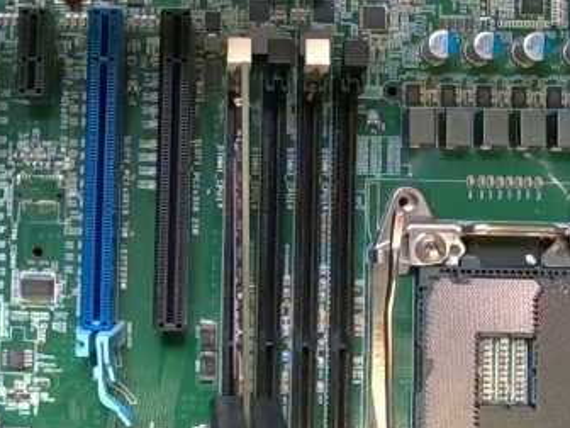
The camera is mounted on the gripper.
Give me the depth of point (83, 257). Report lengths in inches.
7.2 in
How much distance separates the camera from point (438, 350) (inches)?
7.9 in
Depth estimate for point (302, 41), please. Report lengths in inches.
7.7 in
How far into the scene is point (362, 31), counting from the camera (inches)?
7.8 in
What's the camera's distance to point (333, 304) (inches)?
7.8 in
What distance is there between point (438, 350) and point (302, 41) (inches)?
3.8 in
